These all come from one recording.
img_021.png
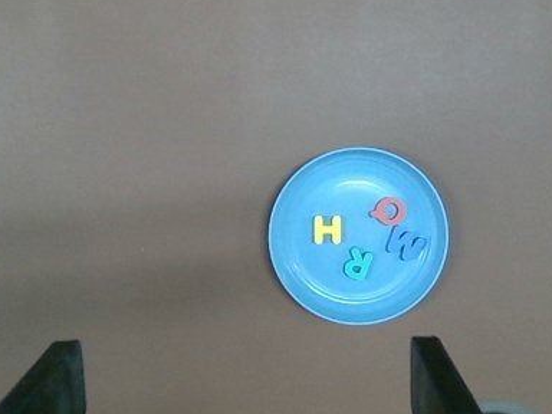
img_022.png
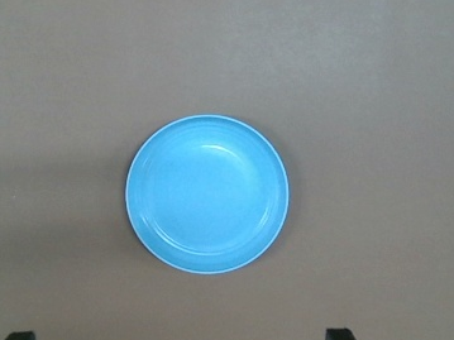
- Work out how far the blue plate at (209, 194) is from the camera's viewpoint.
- It's roughly 0.611 m from the lens.
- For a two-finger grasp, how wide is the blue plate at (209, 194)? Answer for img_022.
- About 0.198 m, judging by the image.
